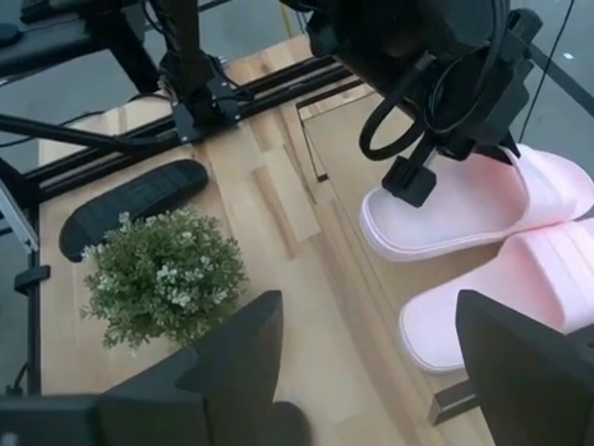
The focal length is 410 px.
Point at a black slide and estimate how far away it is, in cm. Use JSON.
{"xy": [156, 192], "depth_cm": 68.1}
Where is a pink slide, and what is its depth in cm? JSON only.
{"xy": [565, 274], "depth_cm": 35.3}
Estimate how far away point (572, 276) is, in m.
0.352
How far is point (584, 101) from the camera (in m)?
1.786
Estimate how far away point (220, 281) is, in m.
0.461
